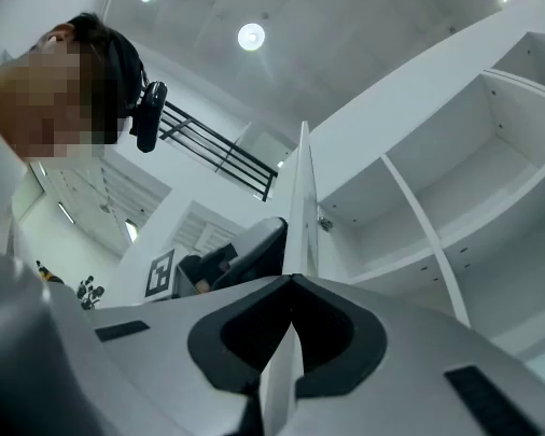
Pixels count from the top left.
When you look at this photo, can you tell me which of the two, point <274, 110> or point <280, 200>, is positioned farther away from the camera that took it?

point <274, 110>

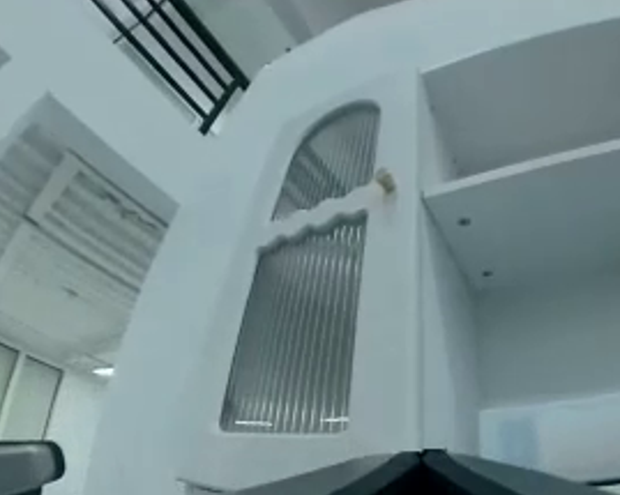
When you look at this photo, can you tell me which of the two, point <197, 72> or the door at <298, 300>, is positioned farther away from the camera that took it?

point <197, 72>

